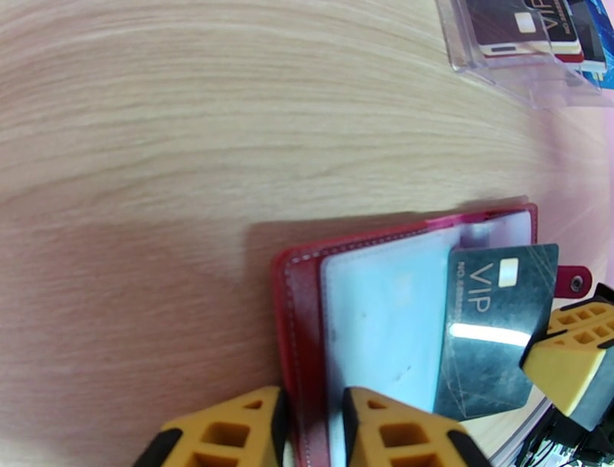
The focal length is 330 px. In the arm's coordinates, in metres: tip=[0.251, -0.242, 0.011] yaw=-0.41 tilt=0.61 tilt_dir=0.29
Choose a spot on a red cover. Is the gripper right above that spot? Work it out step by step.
Red cover: pixel (298, 345)
Where the gripper would land: (316, 397)
Offset right in the image ≈ -0.006 m
Offset up in the image ≈ 0.020 m
Image right, in the arm's axes = (cos(yaw), sin(yaw)) = (cos(-0.41), sin(-0.41)) = (0.917, -0.399)
Image up, in the arm's axes = (-sin(yaw), cos(yaw)) = (0.399, 0.917)
Move = offset right * image right + offset up * image up = -0.006 * (0.917, -0.399) + 0.020 * (0.399, 0.917) = (0.002, 0.021) m
New position = tip + move = (0.251, -0.242) + (0.002, 0.021) = (0.253, -0.221) m
Distance to move = sqrt(0.002^2 + 0.021^2) = 0.021 m
Lined up (within 0.02 m)? 0.021 >= 0.02, so no
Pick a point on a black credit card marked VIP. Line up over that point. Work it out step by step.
Black credit card marked VIP: pixel (490, 331)
Where the gripper would land: (316, 397)
Offset right in the image ≈ 0.074 m
Offset up in the image ≈ 0.009 m
Image right, in the arm's axes = (cos(yaw), sin(yaw)) = (cos(-0.41), sin(-0.41)) = (0.917, -0.399)
Image up, in the arm's axes = (-sin(yaw), cos(yaw)) = (0.399, 0.917)
Move = offset right * image right + offset up * image up = 0.074 * (0.917, -0.399) + 0.009 * (0.399, 0.917) = (0.071, -0.021) m
New position = tip + move = (0.251, -0.242) + (0.071, -0.021) = (0.322, -0.263) m
Distance to move = sqrt(0.071^2 + (-0.021)^2) = 0.074 m
Lined up already (within 0.02 m)? 0.074 >= 0.02, so no
